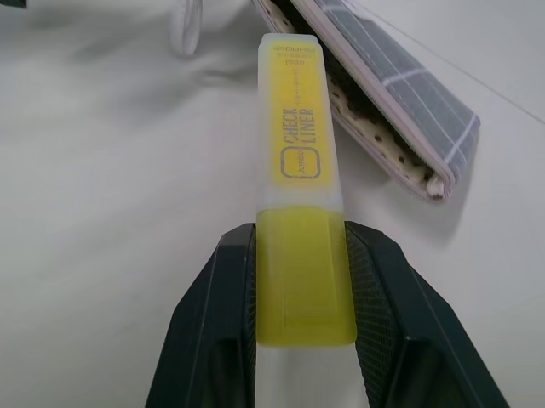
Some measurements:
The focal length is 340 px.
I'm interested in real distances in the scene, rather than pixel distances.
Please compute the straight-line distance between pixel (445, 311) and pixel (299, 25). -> 13.0 centimeters.
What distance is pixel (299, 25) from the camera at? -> 14.6 centimeters.
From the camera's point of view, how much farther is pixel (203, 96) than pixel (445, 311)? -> 12.5 centimeters.
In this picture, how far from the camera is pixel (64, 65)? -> 18.4 centimeters.
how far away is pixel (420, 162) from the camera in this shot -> 14.9 centimeters.
